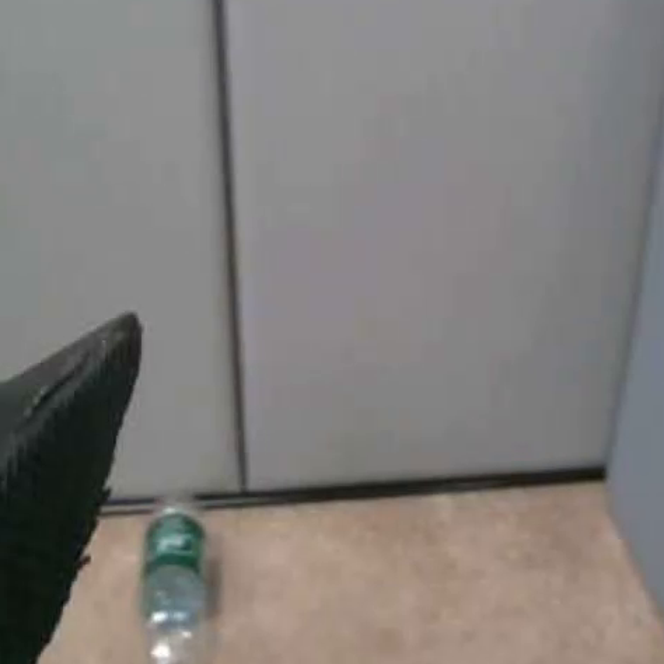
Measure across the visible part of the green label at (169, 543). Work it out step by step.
Real size ≈ 5.0 cm
Edge pixels: (146, 543), (203, 543)
Size in pixels = 203 - 146 = 57 px
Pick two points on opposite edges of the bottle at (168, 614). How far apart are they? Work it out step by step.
Real size ≈ 5.3 cm
Edge pixels: (142, 614), (206, 614)
Size in pixels = 206 - 142 = 64 px
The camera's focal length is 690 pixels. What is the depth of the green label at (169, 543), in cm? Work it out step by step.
Depth = focal length * real size / size in pixels = 690 * 5.0 / 57 = 60.5 cm
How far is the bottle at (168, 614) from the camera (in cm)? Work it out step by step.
Depth = focal length * real size / size in pixels = 690 * 5.3 / 64 = 57.1 cm
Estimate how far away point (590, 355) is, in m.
0.703
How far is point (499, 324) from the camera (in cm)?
67.9
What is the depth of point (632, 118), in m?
0.611
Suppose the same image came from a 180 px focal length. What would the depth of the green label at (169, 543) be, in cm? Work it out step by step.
Depth = focal length * real size / size in pixels = 180 * 5.0 / 57 = 15.8 cm
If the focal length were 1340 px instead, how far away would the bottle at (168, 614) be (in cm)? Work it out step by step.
Depth = focal length * real size / size in pixels = 1340 * 5.3 / 64 = 111.0 cm
